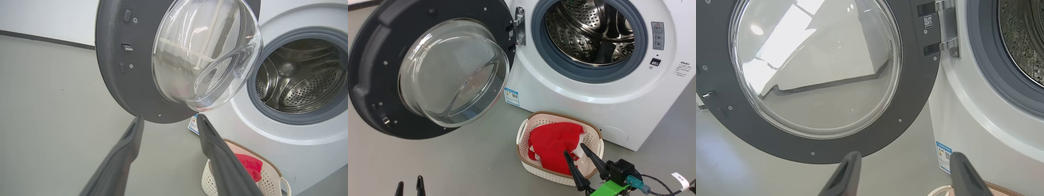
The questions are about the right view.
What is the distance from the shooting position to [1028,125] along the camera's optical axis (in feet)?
1.19

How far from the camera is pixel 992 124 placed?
430 millimetres

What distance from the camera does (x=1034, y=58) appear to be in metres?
0.55

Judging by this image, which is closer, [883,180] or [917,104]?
[917,104]

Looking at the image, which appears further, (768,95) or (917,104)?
(917,104)

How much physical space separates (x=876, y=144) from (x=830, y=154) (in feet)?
0.33

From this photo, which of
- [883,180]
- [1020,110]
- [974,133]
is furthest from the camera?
[883,180]

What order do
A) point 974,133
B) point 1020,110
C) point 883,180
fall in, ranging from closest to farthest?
point 1020,110, point 974,133, point 883,180

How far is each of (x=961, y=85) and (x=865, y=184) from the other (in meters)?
0.45

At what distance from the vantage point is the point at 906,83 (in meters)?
0.45

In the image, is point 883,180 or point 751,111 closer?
point 751,111

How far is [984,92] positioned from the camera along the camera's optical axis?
424 millimetres

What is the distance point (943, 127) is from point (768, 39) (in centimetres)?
42.7

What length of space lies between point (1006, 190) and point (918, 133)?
50.3 centimetres

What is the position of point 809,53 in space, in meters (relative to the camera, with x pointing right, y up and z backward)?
(-0.093, 0.069, -0.370)

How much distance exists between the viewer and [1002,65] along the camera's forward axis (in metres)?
0.41

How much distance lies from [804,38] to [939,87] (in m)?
0.30

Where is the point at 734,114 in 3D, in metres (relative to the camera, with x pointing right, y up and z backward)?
(-0.231, -0.029, -0.411)

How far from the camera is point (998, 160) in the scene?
43.1cm

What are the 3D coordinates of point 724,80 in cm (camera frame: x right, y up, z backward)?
(-23.3, 2.8, -39.0)

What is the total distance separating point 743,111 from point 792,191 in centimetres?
48.6

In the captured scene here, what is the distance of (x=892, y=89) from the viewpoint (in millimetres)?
439

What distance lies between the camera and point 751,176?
0.95 metres
